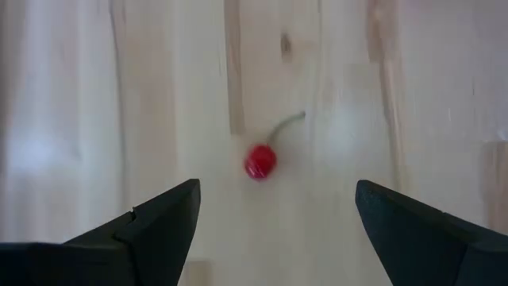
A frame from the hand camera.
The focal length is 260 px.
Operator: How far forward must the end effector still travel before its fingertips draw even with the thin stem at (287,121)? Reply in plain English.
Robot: Looking down the gripper's axis, the fingertips are behind the thin stem at (287,121) by 9.0 cm.
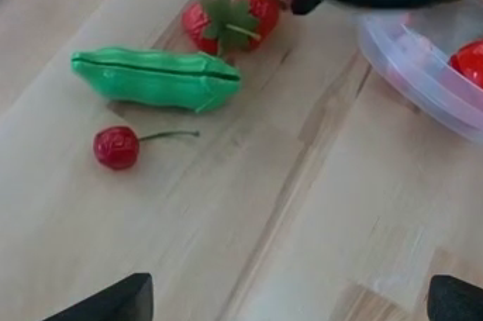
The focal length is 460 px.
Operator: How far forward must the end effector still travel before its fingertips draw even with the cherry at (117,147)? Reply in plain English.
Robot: Looking down the gripper's axis, the fingertips are behind the cherry at (117,147) by 14.7 cm.
